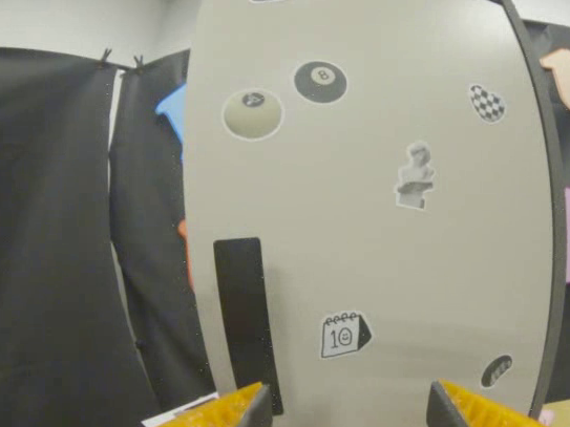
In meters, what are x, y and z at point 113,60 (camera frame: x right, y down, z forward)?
(-0.765, -0.775, 1.165)

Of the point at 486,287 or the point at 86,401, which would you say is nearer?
the point at 486,287

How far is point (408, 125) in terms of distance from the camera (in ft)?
0.923

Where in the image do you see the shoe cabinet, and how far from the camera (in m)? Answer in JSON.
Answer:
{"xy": [541, 189], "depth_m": 0.293}

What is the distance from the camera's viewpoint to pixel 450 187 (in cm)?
28.4

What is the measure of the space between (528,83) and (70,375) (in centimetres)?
137.2

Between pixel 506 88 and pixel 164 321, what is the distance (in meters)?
1.112

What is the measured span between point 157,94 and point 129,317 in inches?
36.27

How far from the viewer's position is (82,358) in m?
0.869

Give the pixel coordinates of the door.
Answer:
(374,220)

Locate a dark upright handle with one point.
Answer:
(247, 320)

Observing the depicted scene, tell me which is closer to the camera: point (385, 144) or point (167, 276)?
point (385, 144)

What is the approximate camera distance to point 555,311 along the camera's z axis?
0.946 feet

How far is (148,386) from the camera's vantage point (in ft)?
3.293

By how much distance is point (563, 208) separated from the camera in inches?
11.40

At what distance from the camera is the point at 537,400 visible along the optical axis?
28.2 cm

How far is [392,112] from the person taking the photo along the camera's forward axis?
11.03 inches

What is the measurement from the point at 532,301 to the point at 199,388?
1.030m

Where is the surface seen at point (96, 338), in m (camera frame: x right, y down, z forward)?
(-0.656, 0.440, 0.928)

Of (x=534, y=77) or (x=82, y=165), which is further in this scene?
(x=82, y=165)
